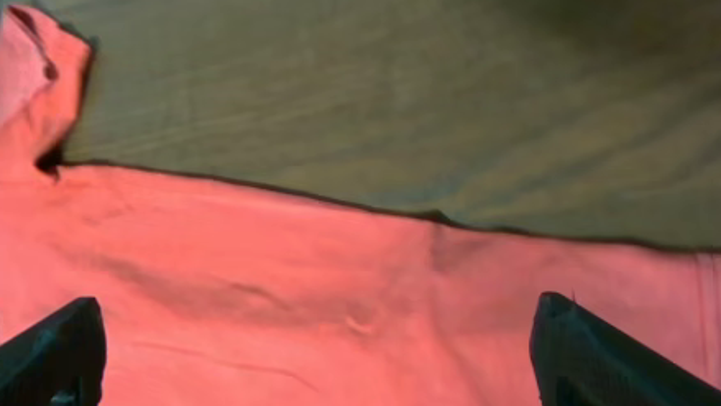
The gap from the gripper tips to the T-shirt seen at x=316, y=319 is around 223 millimeters.
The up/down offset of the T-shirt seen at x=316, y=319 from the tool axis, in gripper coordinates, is 149 millimeters down.
